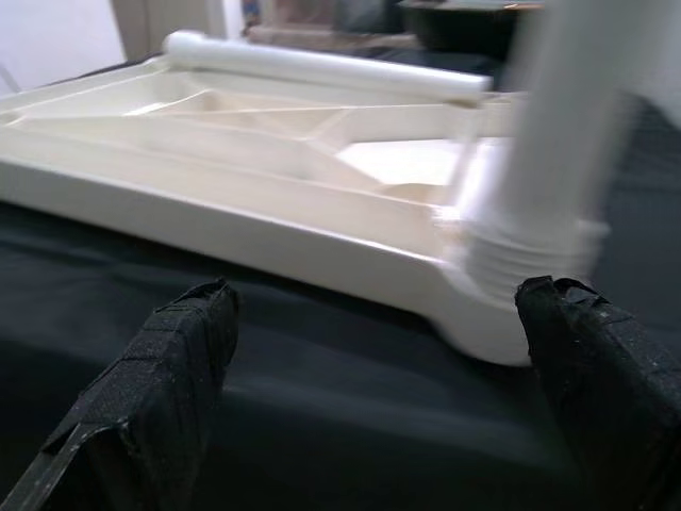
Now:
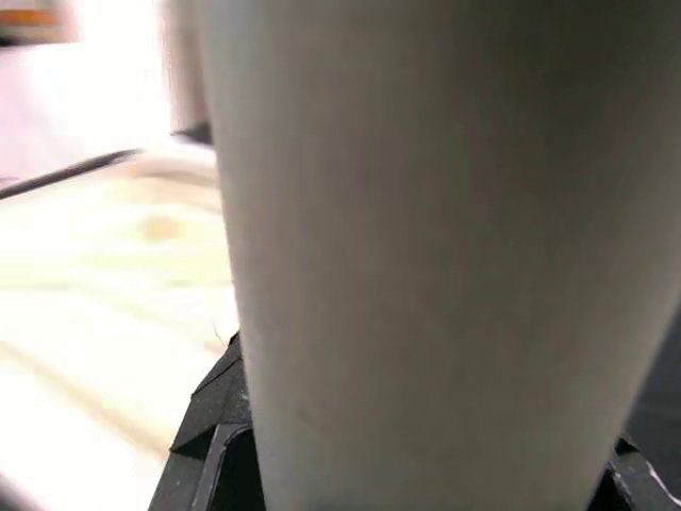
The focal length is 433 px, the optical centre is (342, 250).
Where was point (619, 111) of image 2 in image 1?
out of view
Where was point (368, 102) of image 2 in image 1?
out of view
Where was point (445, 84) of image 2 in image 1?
out of view
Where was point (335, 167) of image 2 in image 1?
out of view
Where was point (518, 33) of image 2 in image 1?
out of view
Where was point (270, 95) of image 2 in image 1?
out of view
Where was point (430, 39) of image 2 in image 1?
out of view
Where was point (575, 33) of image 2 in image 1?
out of view
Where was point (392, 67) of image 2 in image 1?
out of view
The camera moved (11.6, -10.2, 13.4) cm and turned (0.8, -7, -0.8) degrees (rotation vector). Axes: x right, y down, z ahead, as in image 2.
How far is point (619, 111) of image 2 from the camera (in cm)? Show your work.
Same point in image 1: out of view, so can't triangulate
Depth by eye ≈ 4.0 cm
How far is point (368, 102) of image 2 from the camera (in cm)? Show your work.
Same point in image 1: out of view, so can't triangulate
Depth by eye ≈ 4.2 cm
